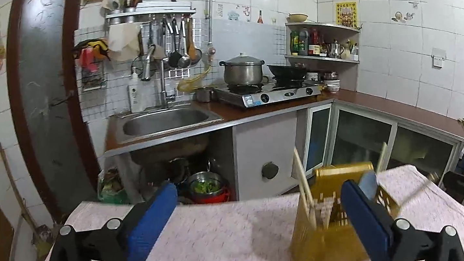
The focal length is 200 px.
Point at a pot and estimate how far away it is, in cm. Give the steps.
Pixel: (244, 70)
Edges: (224, 69), (262, 68)
Size in the image = sqrt((262 - 224)^2 + (69 - 68)^2) = 38 px
True size: about 22.9 cm
Depth = focal length * true size / size in the image = 200 * 22.9 / 38 = 120.5 cm
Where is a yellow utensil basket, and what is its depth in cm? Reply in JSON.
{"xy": [316, 248], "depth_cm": 23.1}
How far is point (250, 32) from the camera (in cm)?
154.2
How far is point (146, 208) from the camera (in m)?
0.076
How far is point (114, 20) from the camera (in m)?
0.818
